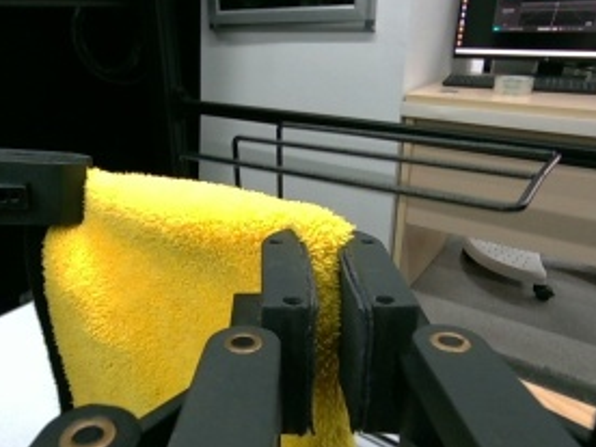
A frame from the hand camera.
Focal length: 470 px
<question>How far off is the towel at (x=165, y=292) from whoever took this picture?</question>
<answer>~15.0 centimetres</answer>
<question>How far off is the point at (x=126, y=219) from whoever took this picture?</question>
<answer>~15.8 centimetres</answer>
<question>How far off is the point at (x=44, y=402) from whoever took this picture?</question>
<answer>~43.8 centimetres</answer>
<question>How far off is the point at (x=389, y=240) from whoever took this picture?</question>
<answer>~162.3 centimetres</answer>
<question>How far off is the point at (x=575, y=42) from whoever took this picture?</question>
<answer>~150.5 centimetres</answer>
<question>How far off is the point at (x=78, y=281) from whoever took this picture?</question>
<answer>~16.8 centimetres</answer>
<question>Can you estimate how far the towel at (x=165, y=292) is from the point at (x=389, y=240)?</question>
<answer>~151.6 centimetres</answer>
<question>please estimate depth for the point at (x=432, y=52)</question>
<answer>~157.4 centimetres</answer>
